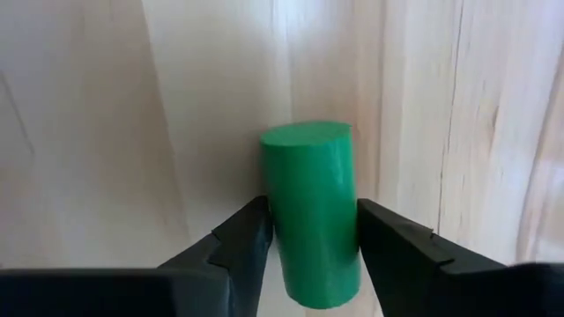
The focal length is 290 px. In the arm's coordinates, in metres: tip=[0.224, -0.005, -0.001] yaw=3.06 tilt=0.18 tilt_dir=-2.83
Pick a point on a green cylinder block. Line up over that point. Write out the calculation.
Green cylinder block: pixel (310, 211)
Spot straight below the gripper: (316, 209)
Gap right in the picture ~ -0.007 m
Gap up in the picture ~ 0.009 m
Picture right, in the arm's axes = (cos(yaw), sin(yaw)) = (cos(3.06), sin(3.06)) = (-0.997, 0.082)
Picture up, in the arm's axes = (-sin(yaw), cos(yaw)) = (-0.082, -0.997)
Move = gap right * picture right + gap up * picture up = -0.007 * (-0.997, 0.082) + 0.009 * (-0.082, -0.997) = (0.006, -0.010) m
New position = tip + move = (0.224, -0.005) + (0.006, -0.010) = (0.230, -0.015) m
Distance to move = sqrt(0.006**2 + (-0.010)**2) = 0.012 m
Already lined up (within 0.02 m)? 0.012 < 0.02, so yes
